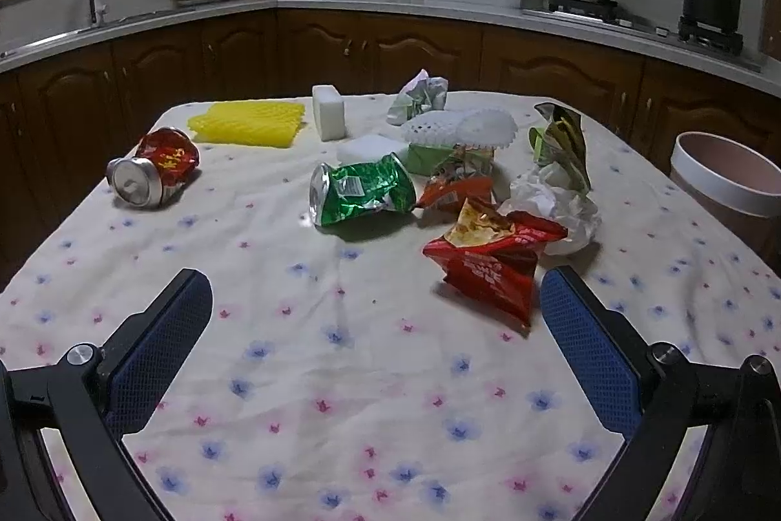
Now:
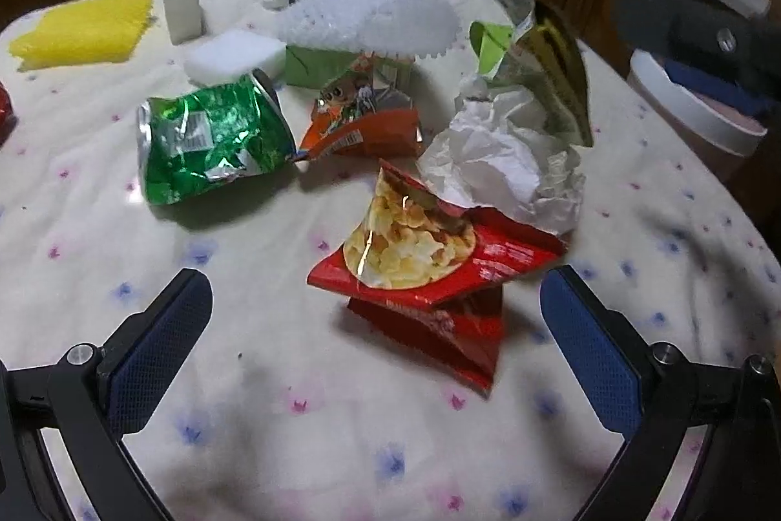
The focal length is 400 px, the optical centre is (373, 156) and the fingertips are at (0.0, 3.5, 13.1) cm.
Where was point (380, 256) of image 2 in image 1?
[464, 234]
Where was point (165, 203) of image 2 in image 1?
[333, 221]
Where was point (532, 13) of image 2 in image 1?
[552, 112]
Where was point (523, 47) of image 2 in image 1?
[549, 134]
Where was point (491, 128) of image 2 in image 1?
[533, 183]
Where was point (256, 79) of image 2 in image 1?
[395, 156]
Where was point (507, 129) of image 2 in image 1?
[542, 184]
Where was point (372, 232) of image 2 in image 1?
[460, 225]
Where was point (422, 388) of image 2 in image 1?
[486, 328]
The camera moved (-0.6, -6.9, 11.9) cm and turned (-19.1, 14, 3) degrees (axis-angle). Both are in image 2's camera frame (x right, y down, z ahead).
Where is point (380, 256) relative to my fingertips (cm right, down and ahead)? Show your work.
In image 1: (464, 234)
Lens distortion: small
With the camera's turn undone = (464, 234) rotated by (19.1, -14, -3) degrees = (364, 96)
Parallax in y = 96 - 256 = -160 px
Pixels from centre = 96 - 156 = -60 px
Depth = (focal length * move down - pixels from centre * move ahead) / parallax = (400 * (-6.9) - (-60) * 11.9) / (-160) = (-2760 - (-714)) / (-160) = -2046 / (-160) = 12.8 cm
Right of the camera = (x - centre x) * depth / focal length = (380 - 373) * 12.8 / 400 = 0.2 cm
Down from the camera = (y - centre y) * depth / focal length = (256 - 156) * 12.8 / 400 = 3.2 cm
From the fingertips = (right, down, depth) - fingertips = (0.2, 3.2, 12.8) - (0.0, 3.5, 13.1) = (0.2, -0.3, -0.3) cm
Would the fingertips close on that exact spot? yes
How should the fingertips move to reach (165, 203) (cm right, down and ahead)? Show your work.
In image 1: (333, 221)
Lens distortion: significant, but it mostly cancels in the depth
With the camera's turn undone = (333, 221) rotated by (19.1, -14, -3) degrees = (229, 90)
Parallax in y = 90 - 203 = -113 px
Pixels from centre = 90 - 156 = -66 px
Depth = (focal length * move down - pixels from centre * move ahead) / parallax = (400 * (-6.9) - (-66) * 11.9) / (-113) = (-2760 - (-785.4)) / (-113) = -1974.6 / (-113) = 17.5 cm
Right of the camera: about -10.1 cm
Down from the camera: about 2.3 cm
From the fingertips = (right, down, depth) - fingertips = (-10.1, 2.3, 17.5) - (0.0, 3.5, 13.1) = (-10.1, -1.2, 4.4) cm
Would the fingertips close on that exact spot? no
